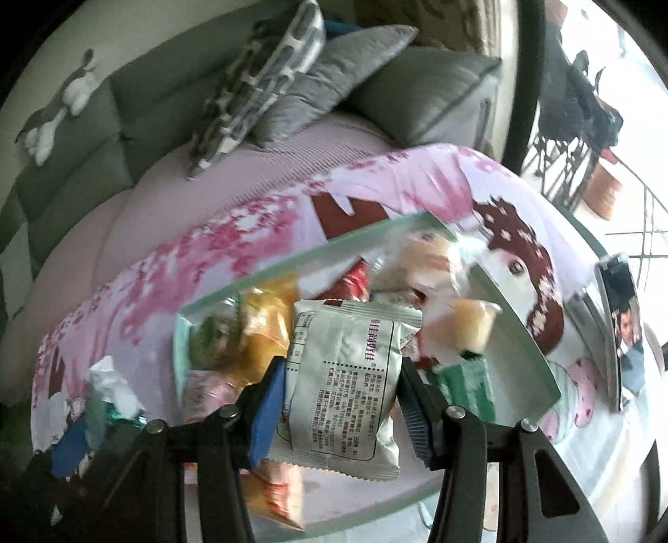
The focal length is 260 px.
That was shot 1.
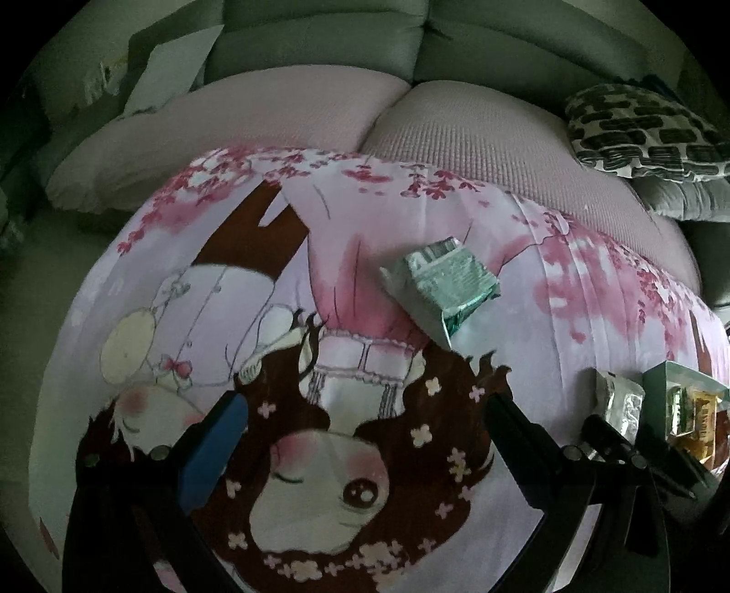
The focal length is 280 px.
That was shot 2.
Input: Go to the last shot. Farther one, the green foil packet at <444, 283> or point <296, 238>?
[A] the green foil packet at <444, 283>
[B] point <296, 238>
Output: [B]
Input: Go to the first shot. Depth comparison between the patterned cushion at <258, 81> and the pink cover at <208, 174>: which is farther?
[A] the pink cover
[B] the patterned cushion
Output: [A]
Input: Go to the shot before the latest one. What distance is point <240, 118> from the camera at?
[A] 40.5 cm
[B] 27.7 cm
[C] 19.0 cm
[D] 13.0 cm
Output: [A]
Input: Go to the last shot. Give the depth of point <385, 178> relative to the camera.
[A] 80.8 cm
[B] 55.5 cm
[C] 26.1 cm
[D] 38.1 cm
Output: [C]
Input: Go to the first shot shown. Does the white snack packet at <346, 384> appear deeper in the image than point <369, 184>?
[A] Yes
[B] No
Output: [B]
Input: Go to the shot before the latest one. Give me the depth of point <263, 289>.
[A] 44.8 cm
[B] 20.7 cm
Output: [B]
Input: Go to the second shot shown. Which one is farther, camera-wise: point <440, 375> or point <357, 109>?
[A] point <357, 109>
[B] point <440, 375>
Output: [A]
